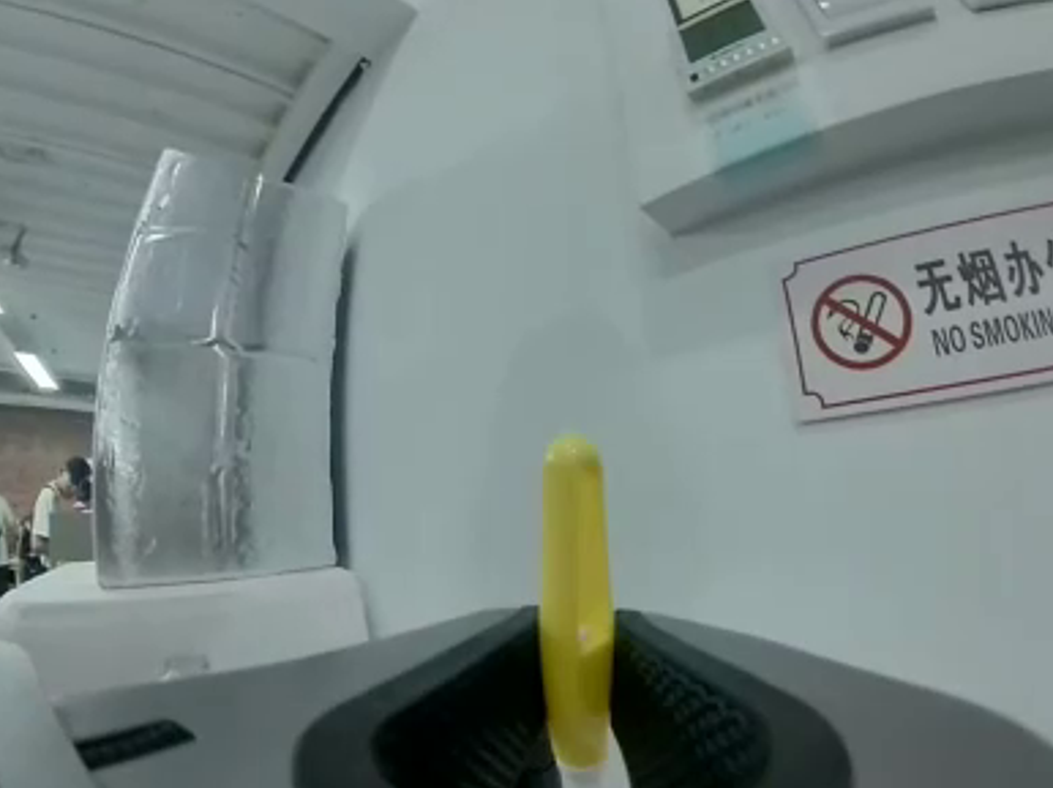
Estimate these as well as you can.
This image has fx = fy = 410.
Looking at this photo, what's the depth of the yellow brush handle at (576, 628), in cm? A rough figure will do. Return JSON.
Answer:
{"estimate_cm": 9}
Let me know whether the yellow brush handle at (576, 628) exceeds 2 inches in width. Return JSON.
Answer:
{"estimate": false}
